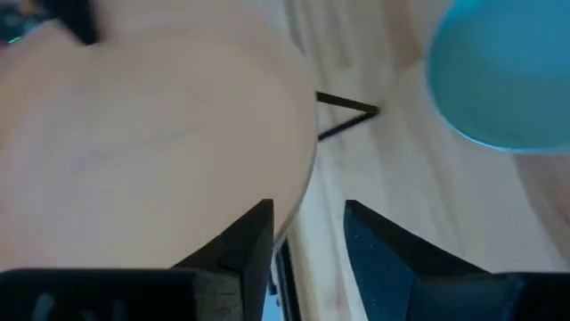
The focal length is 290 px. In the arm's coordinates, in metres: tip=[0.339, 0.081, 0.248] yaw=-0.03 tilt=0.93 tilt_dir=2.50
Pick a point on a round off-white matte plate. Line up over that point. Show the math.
Round off-white matte plate: pixel (158, 127)
Going straight down, the gripper lands at: (490, 204)
Offset right in the picture: about -0.075 m
Offset up in the picture: about 0.041 m
Picture right, in the arm's axes = (cos(yaw), sin(yaw)) = (cos(-0.03), sin(-0.03)) = (1.000, -0.030)
Picture up, in the arm's axes = (-sin(yaw), cos(yaw)) = (0.030, 1.000)
Move = offset right * picture right + offset up * picture up = -0.075 * (1.000, -0.030) + 0.041 * (0.030, 1.000) = (-0.074, 0.043) m
Target = tip + move = (0.339, 0.081) + (-0.074, 0.043) = (0.265, 0.124) m
Distance to move = sqrt((-0.074)^2 + 0.043^2) = 0.086 m
Lined up to begin with (within 0.02 m)? 0.086 >= 0.02, so no
